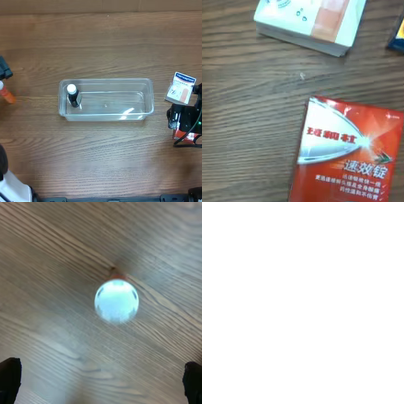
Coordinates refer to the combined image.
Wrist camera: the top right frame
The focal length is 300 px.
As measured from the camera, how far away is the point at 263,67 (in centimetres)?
27.3

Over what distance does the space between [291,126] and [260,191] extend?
6.5 centimetres

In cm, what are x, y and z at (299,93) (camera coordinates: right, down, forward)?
(-0.4, -0.7, 27.2)

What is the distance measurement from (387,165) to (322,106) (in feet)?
0.21

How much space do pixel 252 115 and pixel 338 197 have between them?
99mm

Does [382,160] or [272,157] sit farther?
[272,157]

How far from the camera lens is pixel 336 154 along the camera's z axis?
0.785 feet

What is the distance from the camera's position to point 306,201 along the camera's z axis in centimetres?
24.1

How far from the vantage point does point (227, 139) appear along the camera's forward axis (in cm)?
26.7

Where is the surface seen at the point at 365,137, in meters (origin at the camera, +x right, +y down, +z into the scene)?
(0.045, 0.028, 0.241)

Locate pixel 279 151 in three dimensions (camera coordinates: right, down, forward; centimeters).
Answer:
(-2.1, 4.5, 26.8)

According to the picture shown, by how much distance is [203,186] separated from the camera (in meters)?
0.26

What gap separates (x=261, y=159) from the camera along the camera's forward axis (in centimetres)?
26.7

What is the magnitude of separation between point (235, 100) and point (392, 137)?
0.431 ft

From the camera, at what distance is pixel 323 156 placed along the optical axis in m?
0.24

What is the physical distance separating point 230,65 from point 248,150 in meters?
0.08

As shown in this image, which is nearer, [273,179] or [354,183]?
[354,183]

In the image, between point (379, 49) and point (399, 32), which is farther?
point (379, 49)

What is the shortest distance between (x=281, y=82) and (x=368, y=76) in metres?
0.07

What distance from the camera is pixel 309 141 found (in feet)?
0.78

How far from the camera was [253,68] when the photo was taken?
0.896ft
